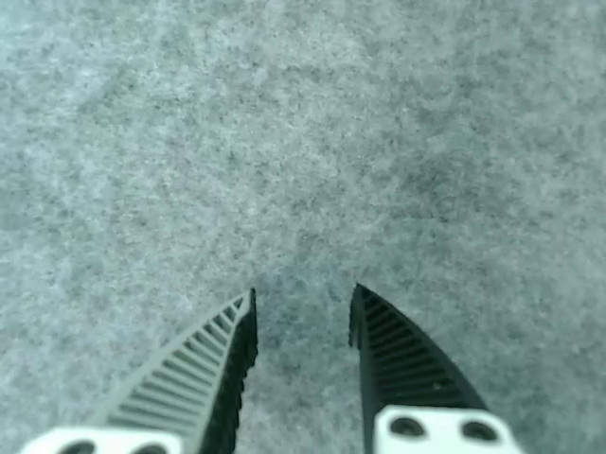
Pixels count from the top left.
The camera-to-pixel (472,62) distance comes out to 147 millimetres.
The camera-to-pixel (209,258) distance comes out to 151 millimetres.
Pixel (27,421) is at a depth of 154 millimetres.
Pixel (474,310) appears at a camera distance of 155 millimetres.
